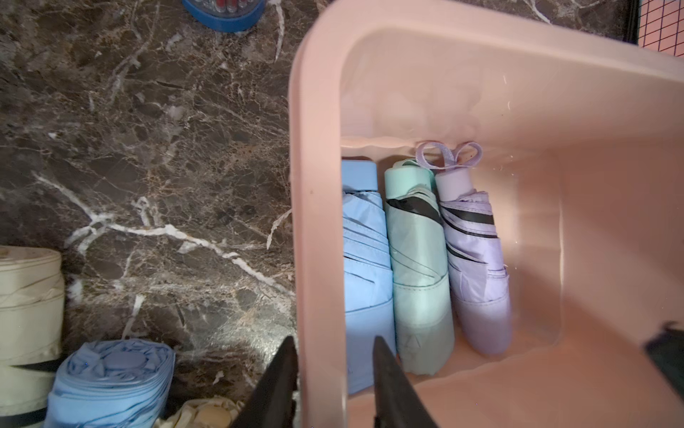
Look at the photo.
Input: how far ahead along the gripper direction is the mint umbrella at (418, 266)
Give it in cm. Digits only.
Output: 8.4
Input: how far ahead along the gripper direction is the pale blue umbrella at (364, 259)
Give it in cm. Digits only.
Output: 8.1
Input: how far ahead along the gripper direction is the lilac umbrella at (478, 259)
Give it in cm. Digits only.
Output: 9.7
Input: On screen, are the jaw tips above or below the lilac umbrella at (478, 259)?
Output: Below.
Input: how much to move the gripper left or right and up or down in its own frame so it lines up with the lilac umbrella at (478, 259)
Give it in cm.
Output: right: 11.9 and down: 3.2
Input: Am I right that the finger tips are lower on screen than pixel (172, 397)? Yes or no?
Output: No.
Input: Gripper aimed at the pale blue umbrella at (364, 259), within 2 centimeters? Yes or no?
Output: No.
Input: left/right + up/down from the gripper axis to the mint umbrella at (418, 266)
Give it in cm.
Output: right: 6.4 and down: 2.8
